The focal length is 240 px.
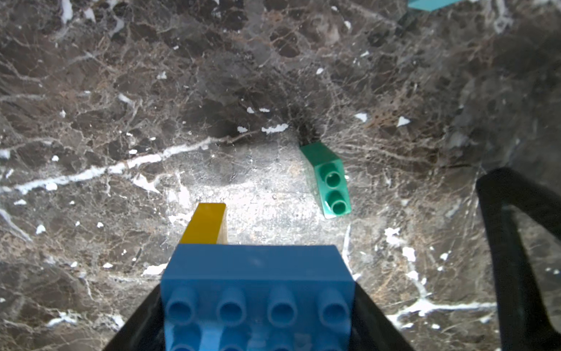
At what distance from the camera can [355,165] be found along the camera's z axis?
18.1 centimetres

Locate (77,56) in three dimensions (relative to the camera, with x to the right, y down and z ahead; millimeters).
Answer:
(-127, -70, 132)

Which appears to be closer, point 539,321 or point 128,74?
point 539,321

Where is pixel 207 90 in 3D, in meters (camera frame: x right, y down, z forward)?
(-0.048, -0.052, 0.150)

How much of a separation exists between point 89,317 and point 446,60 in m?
0.32

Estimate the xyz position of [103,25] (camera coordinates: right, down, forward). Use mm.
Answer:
(-108, -85, 129)

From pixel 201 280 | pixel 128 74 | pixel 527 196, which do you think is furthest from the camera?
pixel 128 74

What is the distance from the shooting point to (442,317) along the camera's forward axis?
0.24 metres

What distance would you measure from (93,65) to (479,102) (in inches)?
9.93

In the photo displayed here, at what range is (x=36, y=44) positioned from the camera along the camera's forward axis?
12.7 cm

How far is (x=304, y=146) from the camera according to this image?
0.17 m

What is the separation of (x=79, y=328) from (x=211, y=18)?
0.841ft

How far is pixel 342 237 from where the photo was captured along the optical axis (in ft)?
0.66

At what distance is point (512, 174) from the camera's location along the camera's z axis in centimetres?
11.7

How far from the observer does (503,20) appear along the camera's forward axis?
161mm

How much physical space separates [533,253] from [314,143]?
20.0 centimetres

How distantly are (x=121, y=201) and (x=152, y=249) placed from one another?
4.2 cm

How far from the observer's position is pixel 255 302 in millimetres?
82

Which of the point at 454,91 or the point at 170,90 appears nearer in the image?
the point at 170,90

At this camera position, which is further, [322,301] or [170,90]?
[170,90]

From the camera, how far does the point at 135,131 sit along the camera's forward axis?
0.499ft

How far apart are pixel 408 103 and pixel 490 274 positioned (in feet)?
0.51

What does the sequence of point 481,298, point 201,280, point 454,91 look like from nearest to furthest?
1. point 201,280
2. point 454,91
3. point 481,298
